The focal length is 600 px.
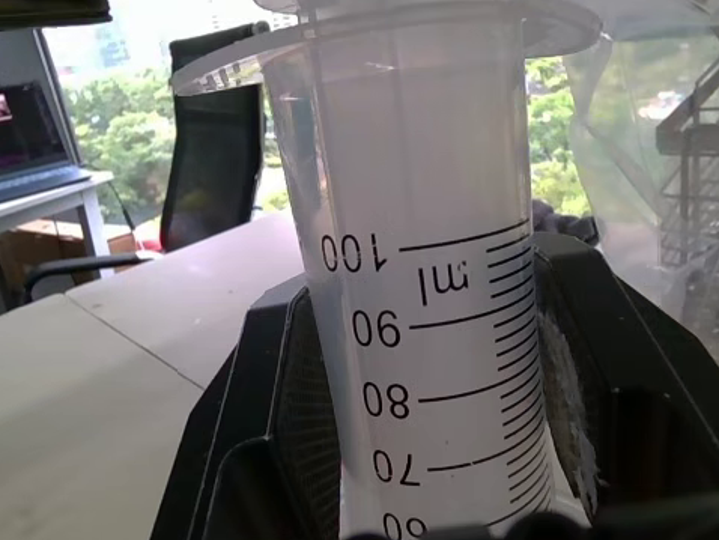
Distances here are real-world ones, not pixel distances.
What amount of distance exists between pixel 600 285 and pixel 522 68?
0.031 meters

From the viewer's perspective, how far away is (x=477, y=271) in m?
0.078

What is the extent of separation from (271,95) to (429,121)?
2.3cm

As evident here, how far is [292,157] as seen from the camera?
8.2cm

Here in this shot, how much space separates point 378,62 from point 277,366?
40 mm

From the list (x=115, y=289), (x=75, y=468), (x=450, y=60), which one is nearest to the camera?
(x=450, y=60)

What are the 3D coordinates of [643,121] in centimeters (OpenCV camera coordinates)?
(12.2, -6.4, 25.2)

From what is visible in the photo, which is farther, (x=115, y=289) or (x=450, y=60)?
(x=115, y=289)

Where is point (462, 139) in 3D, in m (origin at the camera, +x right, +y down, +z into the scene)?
(0.013, -0.017, 0.075)

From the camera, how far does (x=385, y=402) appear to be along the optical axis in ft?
0.275

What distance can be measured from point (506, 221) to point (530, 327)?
0.016 m

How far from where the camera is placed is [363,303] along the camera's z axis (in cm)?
8.0

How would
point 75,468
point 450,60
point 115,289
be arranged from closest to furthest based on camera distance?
point 450,60
point 75,468
point 115,289

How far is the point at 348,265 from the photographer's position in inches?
3.14

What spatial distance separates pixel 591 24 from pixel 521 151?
0.022 meters

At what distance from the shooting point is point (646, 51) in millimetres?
252

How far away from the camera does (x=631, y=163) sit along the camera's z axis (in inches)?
10.15

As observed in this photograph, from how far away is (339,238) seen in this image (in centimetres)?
8.0

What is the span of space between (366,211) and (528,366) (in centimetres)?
3.3

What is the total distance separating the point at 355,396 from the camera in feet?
0.282

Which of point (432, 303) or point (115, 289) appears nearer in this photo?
point (432, 303)

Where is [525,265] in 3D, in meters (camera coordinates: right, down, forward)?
(0.023, -0.001, 0.083)
